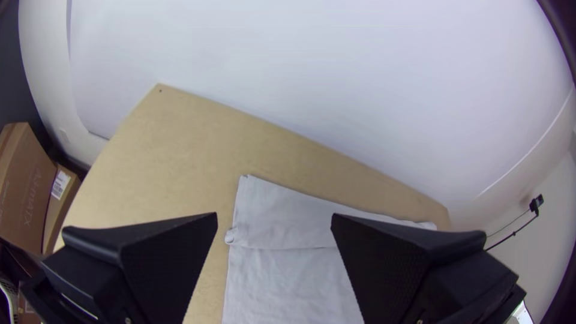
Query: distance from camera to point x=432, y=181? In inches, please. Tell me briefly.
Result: Measured from the camera, point x=432, y=181 is 24.5 in away.
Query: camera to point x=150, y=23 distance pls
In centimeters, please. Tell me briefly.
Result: In this image, the depth of point x=150, y=23 is roughly 30.8 cm.
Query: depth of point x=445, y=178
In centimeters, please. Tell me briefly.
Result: Relative to the camera, point x=445, y=178 sits at a depth of 60.3 cm.
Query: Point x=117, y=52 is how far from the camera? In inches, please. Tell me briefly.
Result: Looking through the camera, point x=117, y=52 is about 13.9 in away.
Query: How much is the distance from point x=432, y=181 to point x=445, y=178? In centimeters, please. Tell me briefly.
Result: Measured point to point, point x=432, y=181 and point x=445, y=178 are 6.7 cm apart.
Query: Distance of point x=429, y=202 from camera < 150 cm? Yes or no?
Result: Yes
